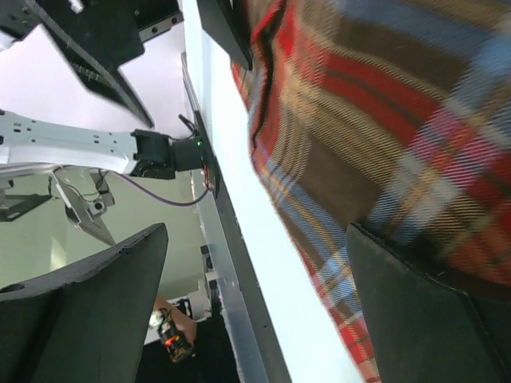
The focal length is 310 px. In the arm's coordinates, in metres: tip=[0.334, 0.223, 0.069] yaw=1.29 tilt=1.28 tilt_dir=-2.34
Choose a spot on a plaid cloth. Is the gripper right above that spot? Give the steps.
Plaid cloth: at (377, 99)
Where the gripper would land: (325, 212)
Error right in the picture ≈ 0.028 m
Error up in the picture ≈ 0.060 m
Picture right, in the arm's axes = (cos(yaw), sin(yaw)) = (cos(1.29), sin(1.29)) = (0.277, 0.961)
Picture up, in the arm's axes = (-sin(yaw), cos(yaw)) = (-0.961, 0.277)
Move = error right · picture right + error up · picture up = 0.028 · (0.277, 0.961) + 0.060 · (-0.961, 0.277) = (-0.050, 0.044) m
Goal = tip + move = (0.334, 0.223) + (-0.050, 0.044) = (0.284, 0.267) m
Distance to move = √((-0.050)² + 0.044²) = 0.067 m
Lined up (within 0.02 m)? 0.067 ≥ 0.02, so no
